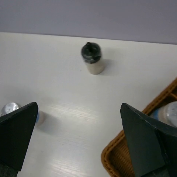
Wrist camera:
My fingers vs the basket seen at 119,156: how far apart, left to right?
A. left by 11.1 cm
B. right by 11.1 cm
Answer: B
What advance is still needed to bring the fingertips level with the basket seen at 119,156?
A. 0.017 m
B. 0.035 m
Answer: B
